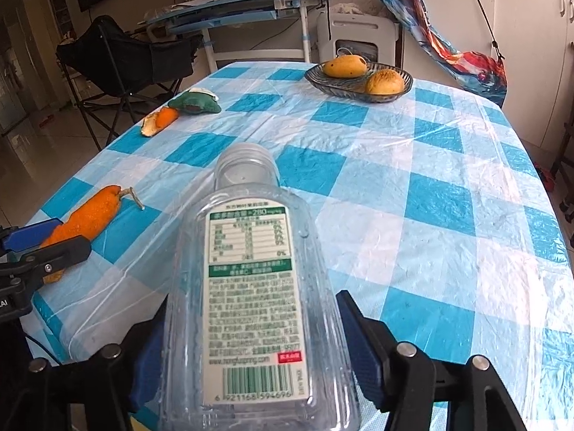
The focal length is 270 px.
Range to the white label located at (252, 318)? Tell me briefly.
Somewhere near 0.085 meters.

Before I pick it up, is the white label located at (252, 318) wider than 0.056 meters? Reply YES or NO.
NO

